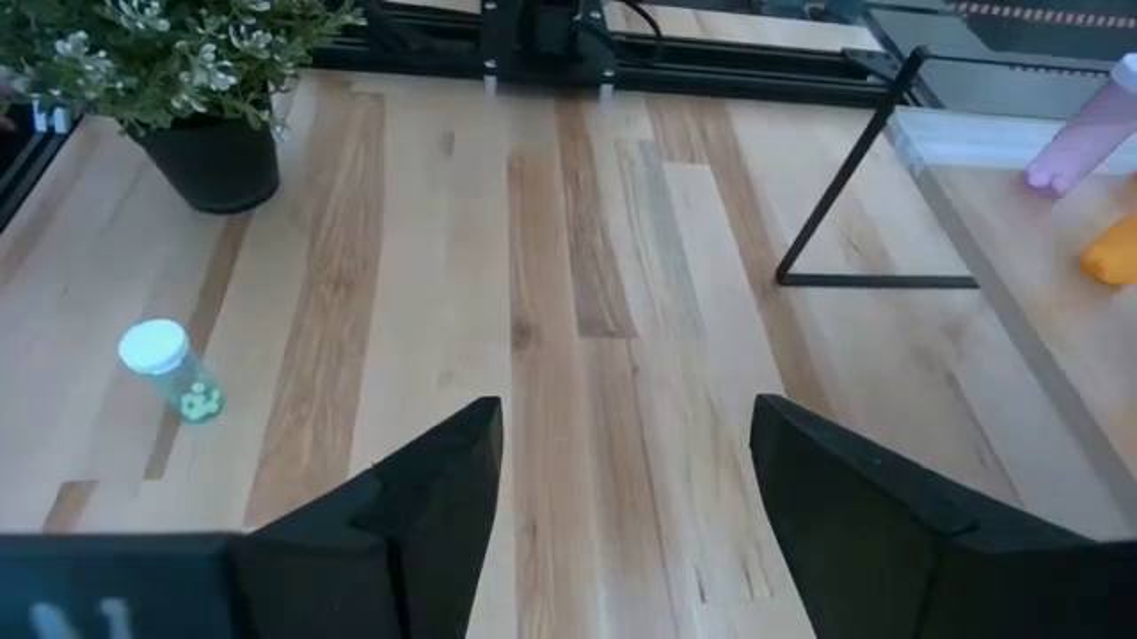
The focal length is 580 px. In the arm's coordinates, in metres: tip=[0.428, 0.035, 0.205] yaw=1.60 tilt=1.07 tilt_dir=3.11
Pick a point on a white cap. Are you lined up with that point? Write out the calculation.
White cap: pixel (155, 339)
Where the gripper would land, going straight down: below the picture
Offset right in the picture ≈ -0.193 m
Offset up in the picture ≈ 0.110 m
Picture right, in the arm's axes = (cos(yaw), sin(yaw)) = (cos(1.60), sin(1.60)) = (-0.029, 1.000)
Picture up, in the arm's axes = (-sin(yaw), cos(yaw)) = (-1.000, -0.029)
Move = offset right × picture right + offset up × picture up = -0.193 × (-0.029, 1.000) + 0.110 × (-1.000, -0.029) = (-0.104, -0.196) m
Target = tip + move = (0.428, 0.035) + (-0.104, -0.196) = (0.324, -0.161) m
Length of the move = √((-0.104)² + (-0.196)²) = 0.222 m
Lined up (within 0.02 m)? 0.222 ≥ 0.02, so no
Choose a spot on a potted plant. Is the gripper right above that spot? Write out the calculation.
Potted plant: pixel (171, 64)
Where the gripper would land, going straight down: below the picture
Offset right in the picture ≈ -0.200 m
Offset up in the picture ≈ 0.215 m
Picture right, in the arm's axes = (cos(yaw), sin(yaw)) = (cos(1.60), sin(1.60)) = (-0.029, 1.000)
Picture up, in the arm's axes = (-sin(yaw), cos(yaw)) = (-1.000, -0.029)
Move = offset right × picture right + offset up × picture up = -0.200 × (-0.029, 1.000) + 0.215 × (-1.000, -0.029) = (-0.209, -0.206) m
Target = tip + move = (0.428, 0.035) + (-0.209, -0.206) = (0.219, -0.171) m
Length of the move = √((-0.209)² + (-0.206)²) = 0.293 m
Lined up (within 0.02 m)? 0.293 ≥ 0.02, so no
